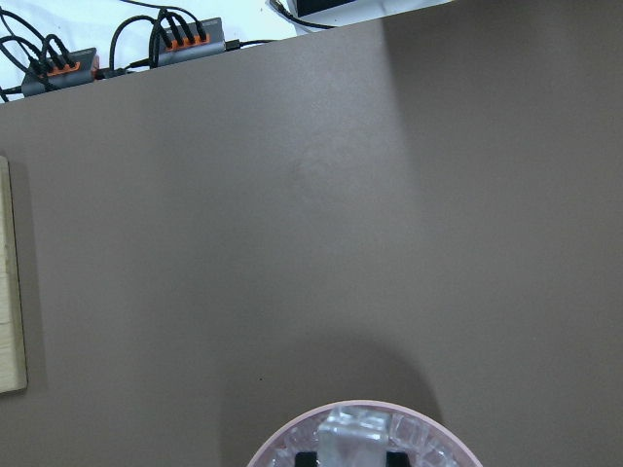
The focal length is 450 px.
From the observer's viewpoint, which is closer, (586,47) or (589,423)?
(589,423)

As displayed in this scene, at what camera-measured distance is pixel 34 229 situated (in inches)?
18.42

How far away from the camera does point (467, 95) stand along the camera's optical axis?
0.464 meters

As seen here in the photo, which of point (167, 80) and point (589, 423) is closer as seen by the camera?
point (589, 423)

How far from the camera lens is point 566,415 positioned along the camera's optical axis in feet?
1.321

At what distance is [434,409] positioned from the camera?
0.411 meters

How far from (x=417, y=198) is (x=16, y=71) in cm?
57.0

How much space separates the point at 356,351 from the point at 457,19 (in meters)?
0.362

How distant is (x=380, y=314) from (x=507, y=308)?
11.9cm

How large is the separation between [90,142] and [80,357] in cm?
22.3

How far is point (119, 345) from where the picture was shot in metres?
0.441

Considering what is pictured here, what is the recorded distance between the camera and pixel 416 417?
33.2 centimetres

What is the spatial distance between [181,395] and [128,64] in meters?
0.422

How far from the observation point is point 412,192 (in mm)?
449

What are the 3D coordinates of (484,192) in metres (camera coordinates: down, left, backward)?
(-0.040, -0.169, -0.444)

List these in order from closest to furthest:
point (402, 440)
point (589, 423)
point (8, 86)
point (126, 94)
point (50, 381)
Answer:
point (402, 440) < point (589, 423) < point (50, 381) < point (126, 94) < point (8, 86)

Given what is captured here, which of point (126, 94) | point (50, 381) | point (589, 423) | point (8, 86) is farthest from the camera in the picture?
point (8, 86)

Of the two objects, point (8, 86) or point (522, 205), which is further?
point (8, 86)

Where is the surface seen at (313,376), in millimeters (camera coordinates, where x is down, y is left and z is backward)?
(135, -1, -423)

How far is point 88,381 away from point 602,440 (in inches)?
18.82

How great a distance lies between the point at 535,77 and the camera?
463mm

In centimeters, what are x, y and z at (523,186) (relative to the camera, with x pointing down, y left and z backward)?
(-4.5, -20.7, -44.3)

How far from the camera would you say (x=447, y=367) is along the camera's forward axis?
0.417 m
